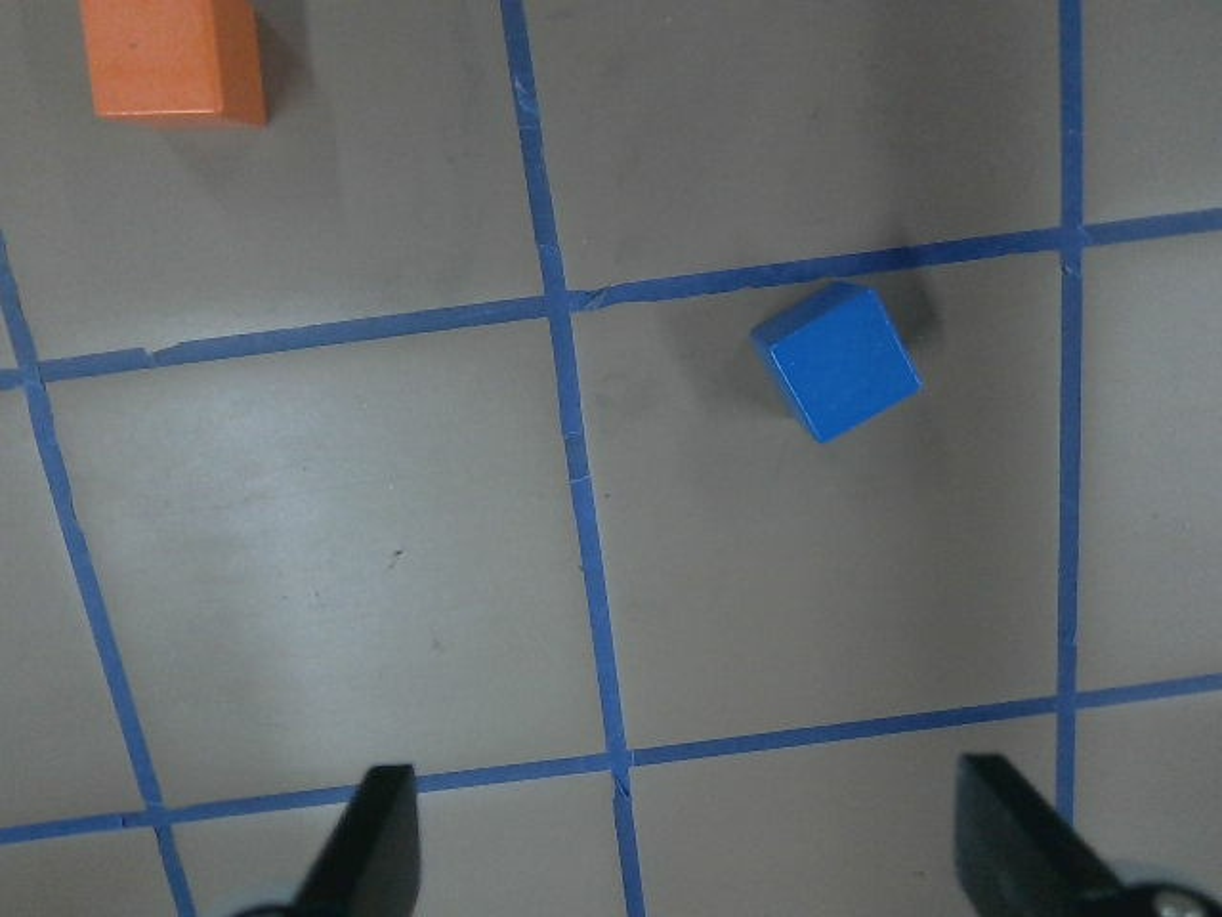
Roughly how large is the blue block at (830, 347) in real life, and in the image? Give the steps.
True size ≈ 6.0 cm
Edges: (804, 300), (869, 416)
Size in pixels = √((869 − 804)² + (416 − 300)²) = 133 px
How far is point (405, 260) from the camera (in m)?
0.400
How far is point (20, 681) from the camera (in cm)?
44.7
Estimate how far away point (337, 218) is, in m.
0.395
